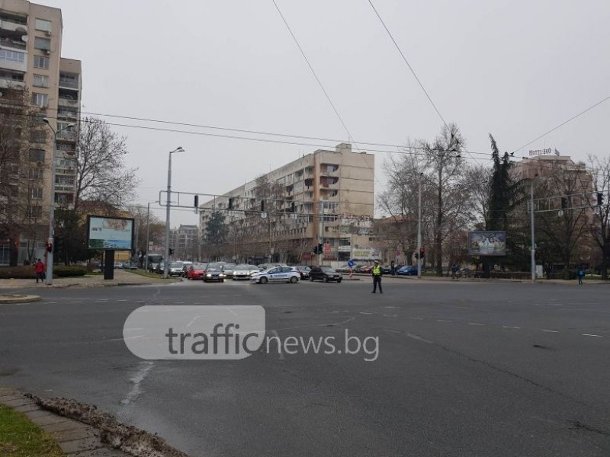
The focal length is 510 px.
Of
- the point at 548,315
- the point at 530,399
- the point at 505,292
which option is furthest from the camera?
the point at 505,292

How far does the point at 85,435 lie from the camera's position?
4.76 meters

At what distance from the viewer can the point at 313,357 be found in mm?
9227

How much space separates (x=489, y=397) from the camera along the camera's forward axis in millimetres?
6531

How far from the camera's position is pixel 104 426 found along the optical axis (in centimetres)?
499

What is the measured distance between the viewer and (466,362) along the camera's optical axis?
875 cm

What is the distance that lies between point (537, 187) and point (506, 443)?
203 feet

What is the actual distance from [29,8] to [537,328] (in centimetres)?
7274

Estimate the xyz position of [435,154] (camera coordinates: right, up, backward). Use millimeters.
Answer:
(14622, 8276, -57156)

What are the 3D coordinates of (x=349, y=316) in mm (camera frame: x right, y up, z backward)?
(1391, -2747, -15852)

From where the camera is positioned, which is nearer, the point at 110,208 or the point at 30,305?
the point at 30,305

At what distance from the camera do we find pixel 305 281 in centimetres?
4744

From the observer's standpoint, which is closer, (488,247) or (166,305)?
(166,305)

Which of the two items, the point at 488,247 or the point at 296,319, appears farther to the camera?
the point at 488,247

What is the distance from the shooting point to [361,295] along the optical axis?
26531mm

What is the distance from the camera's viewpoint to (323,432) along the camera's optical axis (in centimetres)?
520

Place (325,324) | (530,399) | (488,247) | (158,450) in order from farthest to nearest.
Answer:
(488,247), (325,324), (530,399), (158,450)

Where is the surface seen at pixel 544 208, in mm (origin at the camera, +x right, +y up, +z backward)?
(28738, 2429, -61094)

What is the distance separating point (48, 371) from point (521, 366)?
7652 millimetres

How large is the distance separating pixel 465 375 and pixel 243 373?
135 inches

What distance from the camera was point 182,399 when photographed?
6.43 m

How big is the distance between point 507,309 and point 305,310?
7.69 meters

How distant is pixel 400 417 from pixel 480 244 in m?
52.9
